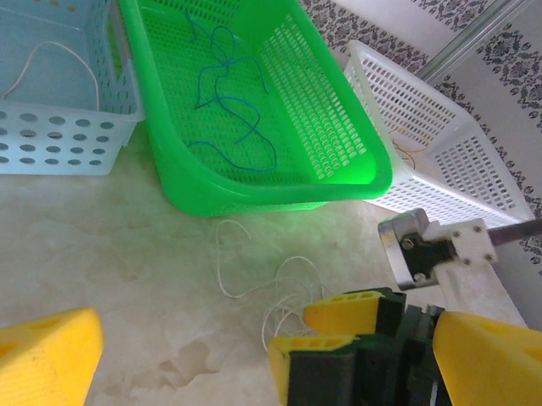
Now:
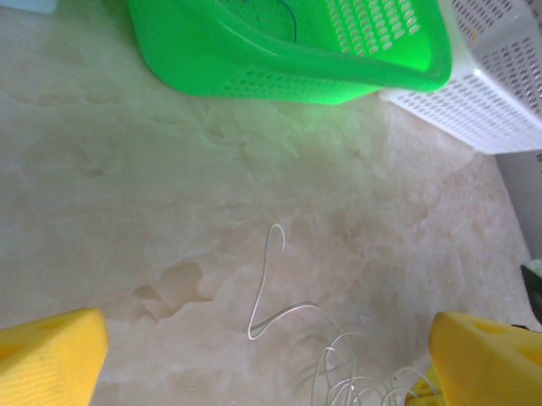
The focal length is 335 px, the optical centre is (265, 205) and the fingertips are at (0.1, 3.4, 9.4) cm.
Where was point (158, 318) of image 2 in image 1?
[176, 387]
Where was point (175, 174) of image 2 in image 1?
[188, 275]
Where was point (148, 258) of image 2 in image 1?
[168, 339]
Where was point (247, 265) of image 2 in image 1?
[245, 343]
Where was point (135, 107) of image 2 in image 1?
[160, 229]
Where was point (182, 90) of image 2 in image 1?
[192, 214]
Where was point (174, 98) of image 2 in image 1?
[187, 219]
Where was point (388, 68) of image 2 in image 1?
[333, 189]
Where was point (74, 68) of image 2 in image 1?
[119, 207]
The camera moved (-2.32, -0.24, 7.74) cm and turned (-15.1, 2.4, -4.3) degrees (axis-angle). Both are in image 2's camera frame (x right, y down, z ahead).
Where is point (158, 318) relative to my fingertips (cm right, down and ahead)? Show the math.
Same point in image 1: (176, 387)
Lens distortion: small
With the camera's turn undone = (176, 387) rotated by (15.1, -2.4, 4.3) degrees = (161, 280)
Parallax in y = 280 - 318 = -38 px
Pixels from centre = 280 - 205 = 75 px
Depth = (focal length × move down - pixels from centre × move ahead) / parallax = (335 × (-0.24) - 75 × 7.74) / (-38) = (-80.4 - 580.5) / (-38) = -660.9 / (-38) = 17.4 cm
Right of the camera = (x - centre x) × depth / focal length = (158 - 265) × 17.4 / 335 = -5.6 cm
Down from the camera = (y - centre y) × depth / focal length = (318 - 205) × 17.4 / 335 = 5.9 cm
From the fingertips = (right, down, depth) - fingertips = (-5.6, 5.9, 17.4) - (0.1, 3.4, 9.4) = (-5.7, 2.5, 8.0) cm
Is that point where the fingertips would close? no
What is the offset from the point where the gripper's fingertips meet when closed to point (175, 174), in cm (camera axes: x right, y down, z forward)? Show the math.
Same point in image 1: (188, 275)
Lens distortion: small
With the camera's turn undone = (188, 275) rotated by (15.1, -2.4, 4.3) degrees = (173, 180)
Parallax in y = 180 - 174 = 6 px, too small to triangulate
Depth by eye ≈ 20.6 cm
Right of the camera = (x - centre x) × depth / focal length = (175 - 265) × 20.6 / 335 = -5.5 cm
Down from the camera = (y - centre y) × depth / focal length = (174 - 205) × 20.6 / 335 = -1.9 cm
From the fingertips = (right, down, depth) - fingertips = (-5.5, -1.9, 20.6) - (0.1, 3.4, 9.4) = (-5.6, -5.3, 11.2) cm
Is that point where the fingertips would close? no
